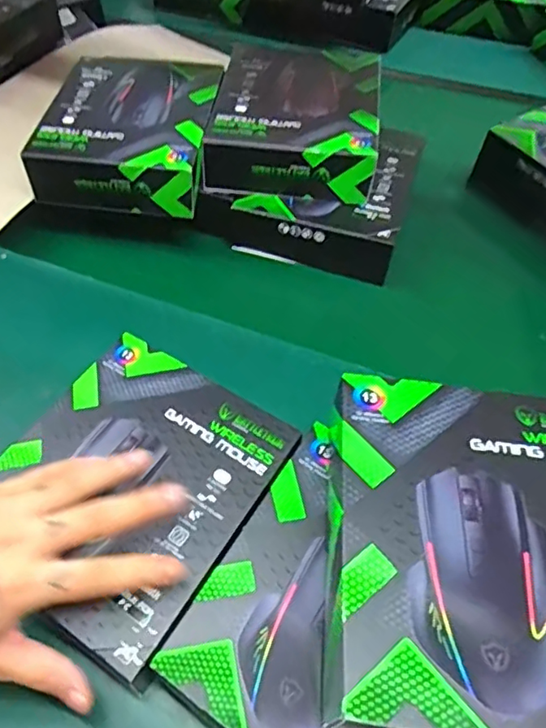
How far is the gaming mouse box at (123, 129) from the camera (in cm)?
56.2
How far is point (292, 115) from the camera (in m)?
0.544
